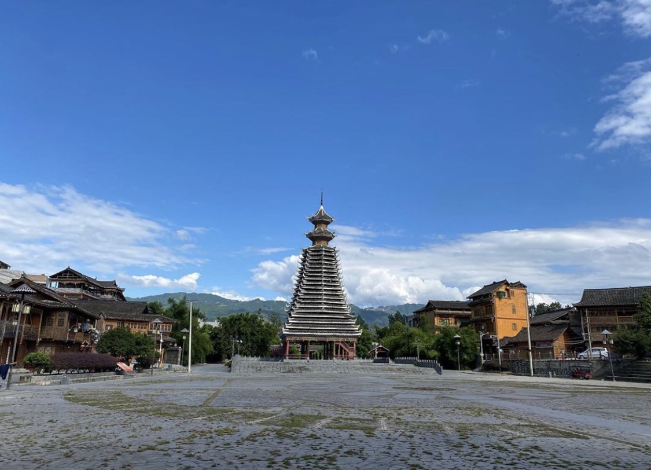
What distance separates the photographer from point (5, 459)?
7676 millimetres

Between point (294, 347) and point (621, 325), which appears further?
point (294, 347)

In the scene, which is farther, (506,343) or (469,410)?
(506,343)

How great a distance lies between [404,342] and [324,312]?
58.3 ft

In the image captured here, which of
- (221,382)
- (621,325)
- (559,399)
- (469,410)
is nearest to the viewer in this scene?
(469,410)

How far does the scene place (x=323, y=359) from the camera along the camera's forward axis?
2825 inches

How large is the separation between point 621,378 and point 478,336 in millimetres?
31191

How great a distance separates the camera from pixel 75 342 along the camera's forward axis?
175 feet

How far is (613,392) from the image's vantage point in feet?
87.8

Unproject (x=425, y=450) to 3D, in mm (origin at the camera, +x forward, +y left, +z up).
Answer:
(8820, -1915, -4147)

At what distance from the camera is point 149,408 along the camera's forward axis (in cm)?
1562

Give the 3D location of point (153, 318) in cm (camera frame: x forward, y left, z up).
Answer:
(7450, 2793, -1359)

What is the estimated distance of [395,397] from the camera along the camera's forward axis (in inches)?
840

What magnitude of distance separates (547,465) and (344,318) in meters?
64.5

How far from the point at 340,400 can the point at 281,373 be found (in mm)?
35271

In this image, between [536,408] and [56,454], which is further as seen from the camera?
[536,408]

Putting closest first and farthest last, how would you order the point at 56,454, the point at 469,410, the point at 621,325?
the point at 56,454 < the point at 469,410 < the point at 621,325

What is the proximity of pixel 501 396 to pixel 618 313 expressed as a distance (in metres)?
52.0

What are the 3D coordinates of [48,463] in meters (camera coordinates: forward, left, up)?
(7.40, 4.46, -3.69)

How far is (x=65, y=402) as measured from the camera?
17.5 meters

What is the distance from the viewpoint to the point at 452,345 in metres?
68.9

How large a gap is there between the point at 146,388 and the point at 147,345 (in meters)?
28.3

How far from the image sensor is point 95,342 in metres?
60.8
